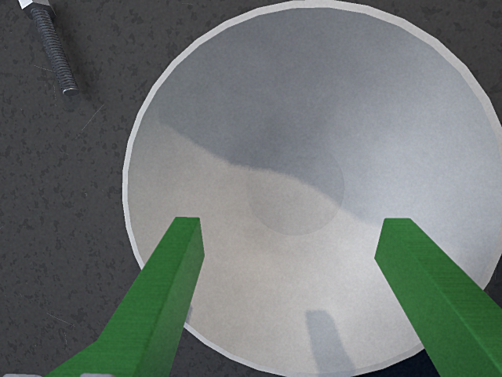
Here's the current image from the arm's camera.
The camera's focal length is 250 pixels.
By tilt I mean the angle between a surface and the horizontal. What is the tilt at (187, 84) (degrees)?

Roughly 77 degrees.

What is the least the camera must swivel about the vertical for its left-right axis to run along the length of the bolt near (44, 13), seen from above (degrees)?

Roughly 69 degrees.

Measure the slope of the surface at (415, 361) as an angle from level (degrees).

Roughly 90 degrees.

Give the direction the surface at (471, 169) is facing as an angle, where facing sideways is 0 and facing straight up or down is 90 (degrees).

Roughly 14 degrees.

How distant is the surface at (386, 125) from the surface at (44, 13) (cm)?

Roughly 26.4 centimetres.

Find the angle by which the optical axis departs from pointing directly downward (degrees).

Roughly 13 degrees.

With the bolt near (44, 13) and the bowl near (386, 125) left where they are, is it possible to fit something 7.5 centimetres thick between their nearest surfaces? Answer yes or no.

Yes.

